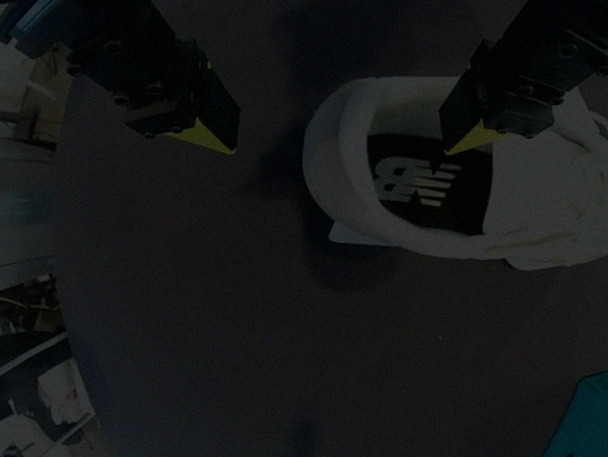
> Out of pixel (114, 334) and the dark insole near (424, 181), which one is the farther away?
Pixel (114, 334)
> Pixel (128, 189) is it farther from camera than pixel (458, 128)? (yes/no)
Yes
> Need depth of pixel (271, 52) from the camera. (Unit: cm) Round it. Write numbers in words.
Twenty-one centimetres
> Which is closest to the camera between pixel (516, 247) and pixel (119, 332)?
Pixel (516, 247)
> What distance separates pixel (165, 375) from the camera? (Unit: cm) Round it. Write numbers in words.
Twenty-four centimetres
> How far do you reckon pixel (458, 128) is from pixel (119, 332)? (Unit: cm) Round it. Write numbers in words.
Thirty-four centimetres
